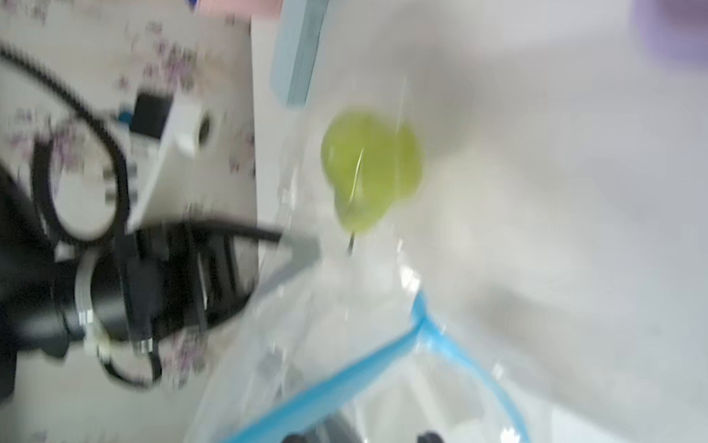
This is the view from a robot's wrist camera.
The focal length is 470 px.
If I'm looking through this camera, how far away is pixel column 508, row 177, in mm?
292
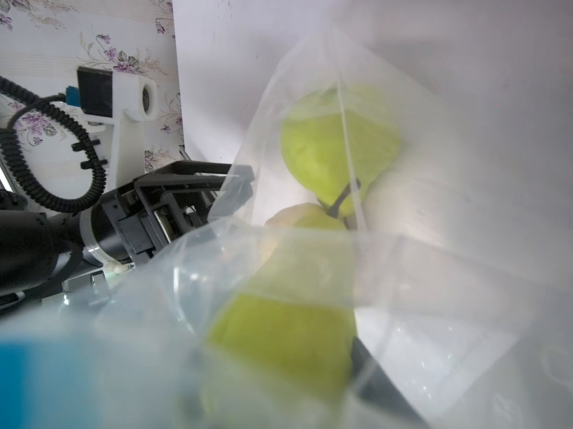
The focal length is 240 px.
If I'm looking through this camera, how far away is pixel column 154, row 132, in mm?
636
